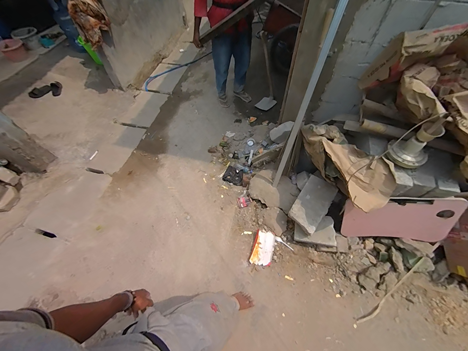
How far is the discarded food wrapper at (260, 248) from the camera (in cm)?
146.5
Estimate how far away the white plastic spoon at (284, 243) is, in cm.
147.5
